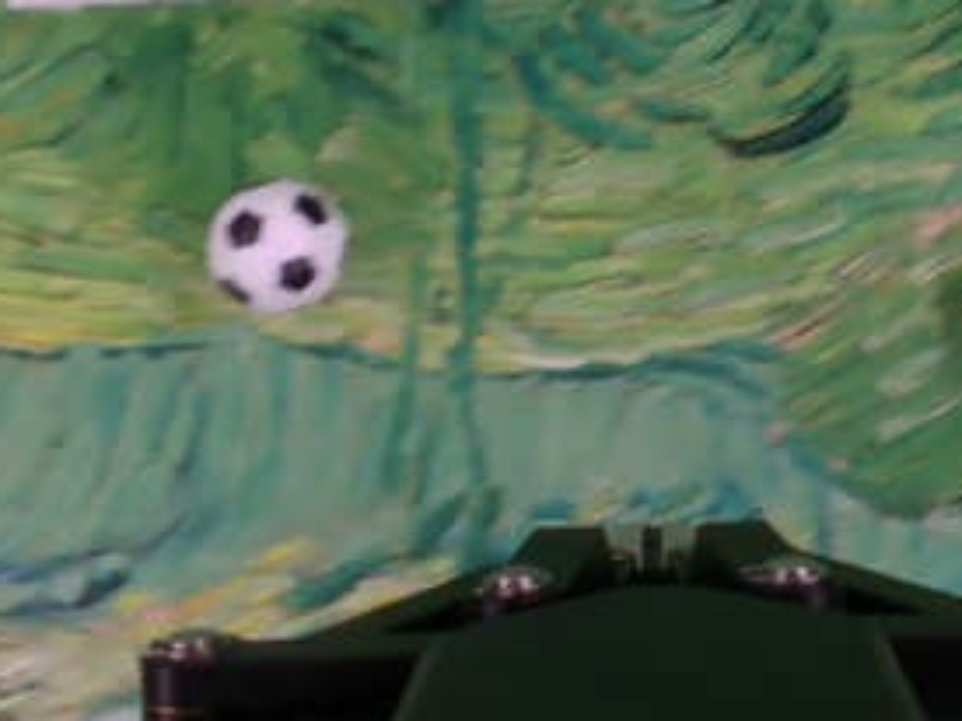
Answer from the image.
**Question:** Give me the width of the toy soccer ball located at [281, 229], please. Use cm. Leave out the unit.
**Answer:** 3.5

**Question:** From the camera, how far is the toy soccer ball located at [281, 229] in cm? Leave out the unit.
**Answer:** 41.2

